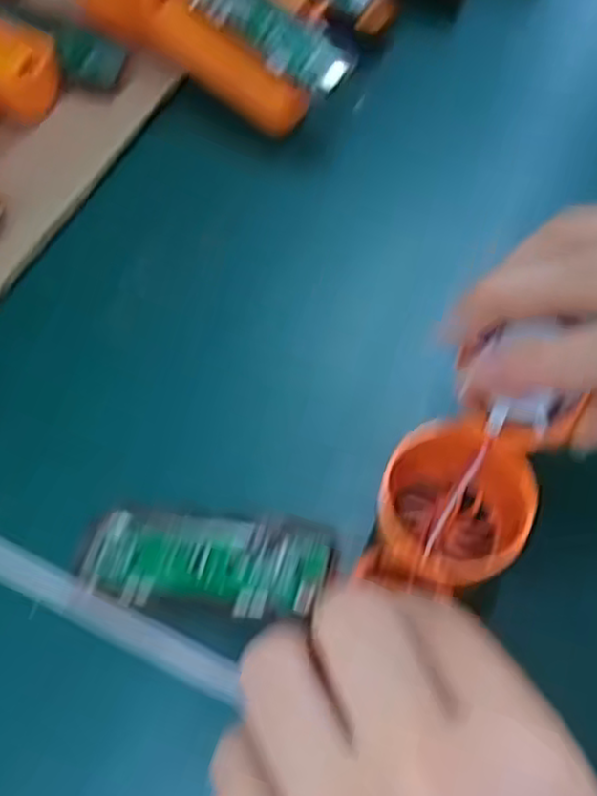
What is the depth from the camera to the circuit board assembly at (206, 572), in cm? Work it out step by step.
Opposite edges: (82, 555), (329, 575)
Physical size across the view ≈ 7.9 cm
Size in pixels = sqrt((329 - 82)^2 + (575 - 555)^2) = 248 px
Focal length ≈ 710 px
Distance from the camera = focal length * physical size / size in pixels = 710 * 7.9 / 248 = 22.6 cm
